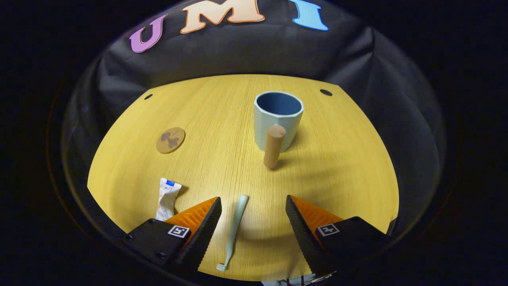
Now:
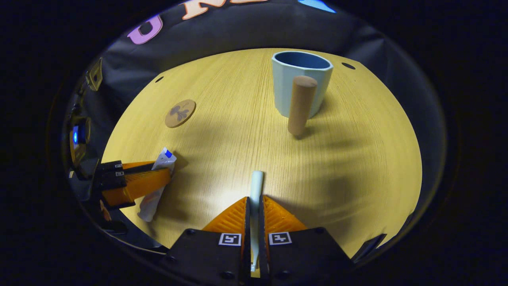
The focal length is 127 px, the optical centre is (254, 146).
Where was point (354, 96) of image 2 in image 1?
[326, 126]
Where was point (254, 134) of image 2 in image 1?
[237, 166]
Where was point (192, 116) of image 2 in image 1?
[182, 145]
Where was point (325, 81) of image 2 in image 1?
[295, 124]
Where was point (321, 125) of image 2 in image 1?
[292, 157]
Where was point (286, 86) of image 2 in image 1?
[263, 131]
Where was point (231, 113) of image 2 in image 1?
[217, 145]
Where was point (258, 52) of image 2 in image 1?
[244, 79]
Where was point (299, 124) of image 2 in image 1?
[273, 161]
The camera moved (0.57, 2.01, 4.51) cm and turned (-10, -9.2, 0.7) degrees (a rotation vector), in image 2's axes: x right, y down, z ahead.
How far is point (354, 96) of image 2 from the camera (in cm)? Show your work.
Same point in image 1: (326, 126)
Lens distortion: too large to triangulate
Depth ≈ 20.0 cm
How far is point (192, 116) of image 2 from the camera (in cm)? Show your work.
Same point in image 1: (182, 145)
Lens distortion: too large to triangulate
Depth ≈ 23.1 cm
